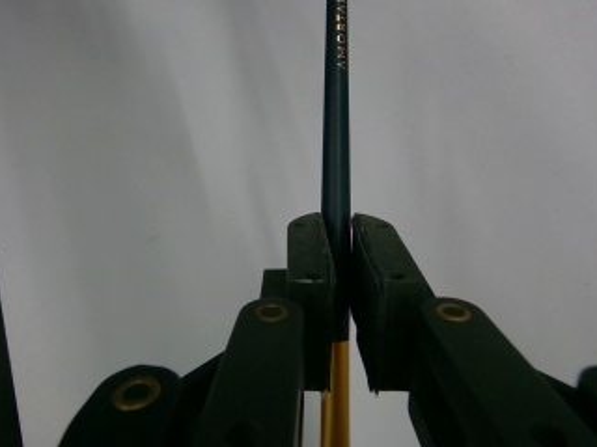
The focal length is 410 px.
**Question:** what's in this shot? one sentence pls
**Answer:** A black two-jaw gripper is holding a slim, dark teal stick with metallic lettering and a yellow-orange lower part, against a plain pale grey background.

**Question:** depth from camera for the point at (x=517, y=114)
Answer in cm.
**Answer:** about 21.4 centimeters

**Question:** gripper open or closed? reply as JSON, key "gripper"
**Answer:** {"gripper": "closed"}

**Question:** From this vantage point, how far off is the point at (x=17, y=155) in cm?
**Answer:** about 20.0 centimeters

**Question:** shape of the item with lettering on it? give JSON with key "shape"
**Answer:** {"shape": "long, thin, straight stick"}

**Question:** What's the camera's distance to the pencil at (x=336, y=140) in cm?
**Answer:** about 9.1 centimeters

